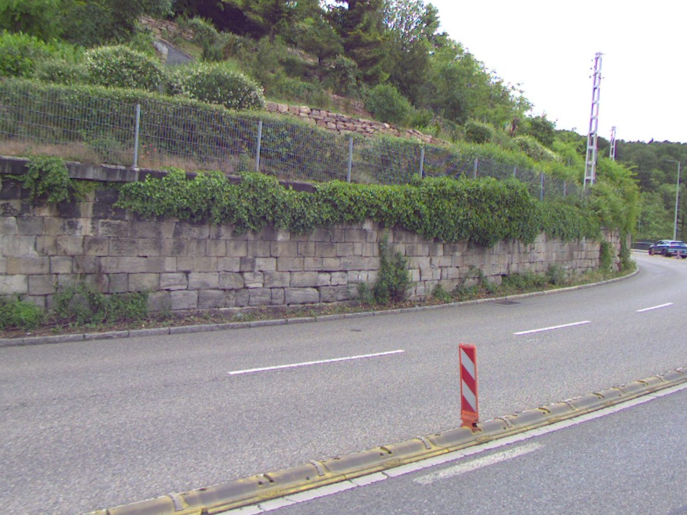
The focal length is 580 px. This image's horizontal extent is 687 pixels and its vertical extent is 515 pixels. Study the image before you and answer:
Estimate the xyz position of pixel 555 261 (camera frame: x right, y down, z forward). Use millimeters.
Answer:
(7249, 121, 21571)

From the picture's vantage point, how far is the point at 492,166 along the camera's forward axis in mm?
18484

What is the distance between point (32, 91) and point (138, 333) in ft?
13.7

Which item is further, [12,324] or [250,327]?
[250,327]

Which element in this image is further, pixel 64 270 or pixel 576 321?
pixel 576 321

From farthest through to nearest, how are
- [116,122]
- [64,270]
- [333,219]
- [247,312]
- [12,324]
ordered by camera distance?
[333,219], [247,312], [116,122], [64,270], [12,324]

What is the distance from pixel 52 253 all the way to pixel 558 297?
1310 centimetres

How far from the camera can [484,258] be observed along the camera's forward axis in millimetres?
17422

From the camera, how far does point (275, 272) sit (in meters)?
11.8

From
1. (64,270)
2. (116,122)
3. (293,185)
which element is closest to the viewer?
(64,270)

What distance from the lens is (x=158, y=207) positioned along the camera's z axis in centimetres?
984

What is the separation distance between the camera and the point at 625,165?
34325mm

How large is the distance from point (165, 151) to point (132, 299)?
111 inches

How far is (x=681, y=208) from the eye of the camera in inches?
3318

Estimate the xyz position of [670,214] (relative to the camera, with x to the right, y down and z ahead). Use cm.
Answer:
(3748, -485, 7398)

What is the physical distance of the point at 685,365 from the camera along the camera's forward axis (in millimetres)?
7893

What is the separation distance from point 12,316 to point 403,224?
904cm

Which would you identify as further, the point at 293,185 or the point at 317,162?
the point at 317,162

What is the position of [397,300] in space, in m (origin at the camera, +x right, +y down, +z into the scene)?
(1.20, 0.95, 13.98)

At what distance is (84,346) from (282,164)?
5848 millimetres

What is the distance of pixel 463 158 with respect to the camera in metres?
17.1

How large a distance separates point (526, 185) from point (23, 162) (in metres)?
16.0

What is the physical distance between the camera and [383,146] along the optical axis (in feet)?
47.9
